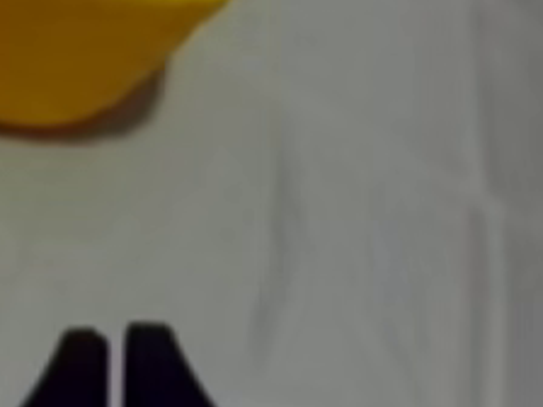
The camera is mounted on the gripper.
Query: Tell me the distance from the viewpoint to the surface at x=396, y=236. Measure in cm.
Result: About 46.9 cm
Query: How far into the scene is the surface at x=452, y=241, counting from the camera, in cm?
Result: About 48.8 cm
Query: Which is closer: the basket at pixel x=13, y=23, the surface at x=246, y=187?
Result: The basket at pixel x=13, y=23
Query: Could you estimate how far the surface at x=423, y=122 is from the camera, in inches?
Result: About 20.9 in
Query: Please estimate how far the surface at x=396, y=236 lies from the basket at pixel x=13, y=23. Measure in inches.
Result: About 8.9 in
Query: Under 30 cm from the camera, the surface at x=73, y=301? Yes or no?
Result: No
